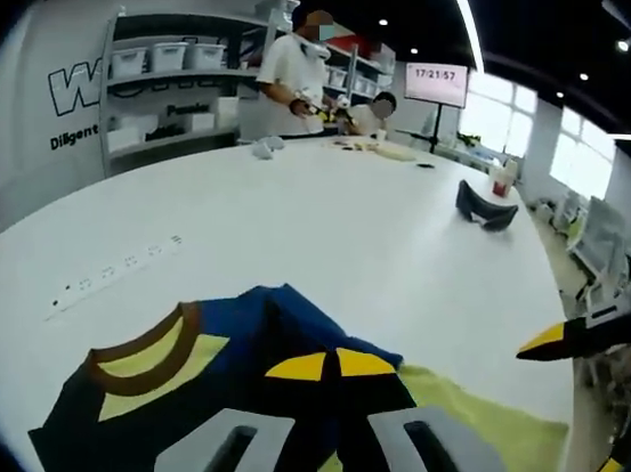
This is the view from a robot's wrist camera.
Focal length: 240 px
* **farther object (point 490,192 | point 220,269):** point 490,192
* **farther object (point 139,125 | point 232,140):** point 232,140
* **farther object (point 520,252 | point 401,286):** point 520,252
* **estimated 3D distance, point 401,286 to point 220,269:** 22.8 cm
